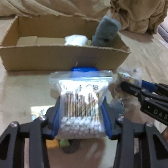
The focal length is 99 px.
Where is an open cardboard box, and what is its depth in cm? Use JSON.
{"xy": [62, 58], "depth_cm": 16.2}
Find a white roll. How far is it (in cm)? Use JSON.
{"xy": [75, 40], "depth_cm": 20.7}
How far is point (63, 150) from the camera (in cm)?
12.1
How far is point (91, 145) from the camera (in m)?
0.14
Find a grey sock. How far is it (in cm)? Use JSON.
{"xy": [106, 32], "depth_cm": 19.4}
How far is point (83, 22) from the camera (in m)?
0.23
